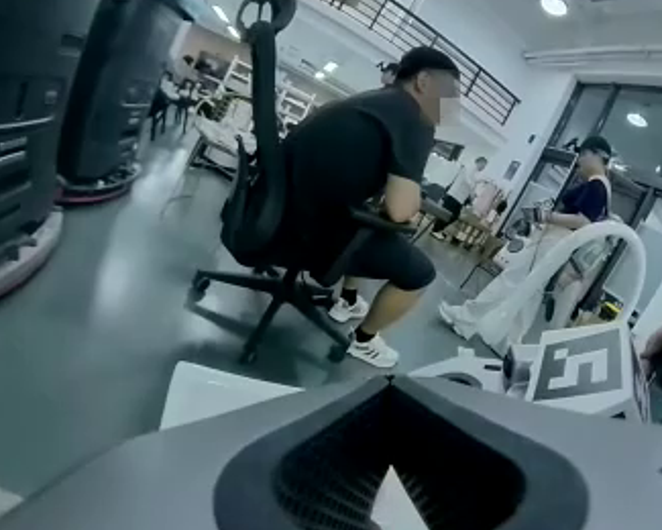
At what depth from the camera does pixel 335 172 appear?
830mm

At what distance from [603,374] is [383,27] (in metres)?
6.54

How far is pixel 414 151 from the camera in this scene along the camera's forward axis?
0.81m

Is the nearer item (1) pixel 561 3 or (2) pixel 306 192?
(2) pixel 306 192

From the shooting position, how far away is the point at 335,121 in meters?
0.82

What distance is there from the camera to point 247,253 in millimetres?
948

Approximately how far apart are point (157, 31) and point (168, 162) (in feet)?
4.43

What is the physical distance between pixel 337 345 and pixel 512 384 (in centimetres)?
107.9

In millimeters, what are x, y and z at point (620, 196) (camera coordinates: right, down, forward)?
(4585, -985, 3552)

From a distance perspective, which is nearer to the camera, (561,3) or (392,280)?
(392,280)

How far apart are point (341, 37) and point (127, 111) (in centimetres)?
512.0

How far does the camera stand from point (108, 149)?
4.116 ft

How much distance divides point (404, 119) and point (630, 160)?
18.207 feet

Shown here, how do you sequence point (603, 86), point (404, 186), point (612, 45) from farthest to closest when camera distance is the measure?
point (603, 86) → point (612, 45) → point (404, 186)

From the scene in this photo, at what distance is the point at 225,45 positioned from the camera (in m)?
4.99

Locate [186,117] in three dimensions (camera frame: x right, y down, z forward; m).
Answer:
(-1.896, -1.816, 3.562)

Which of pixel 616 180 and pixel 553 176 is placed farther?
pixel 553 176

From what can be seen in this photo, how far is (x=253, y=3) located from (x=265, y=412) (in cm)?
99.0

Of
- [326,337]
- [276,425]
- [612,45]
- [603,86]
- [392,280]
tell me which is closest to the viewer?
[276,425]

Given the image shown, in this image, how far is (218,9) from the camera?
4544 millimetres

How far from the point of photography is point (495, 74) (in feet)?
17.52

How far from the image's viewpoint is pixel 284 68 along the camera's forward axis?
5.13 m

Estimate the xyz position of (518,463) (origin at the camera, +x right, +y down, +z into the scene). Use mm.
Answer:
(37, 43, 52)
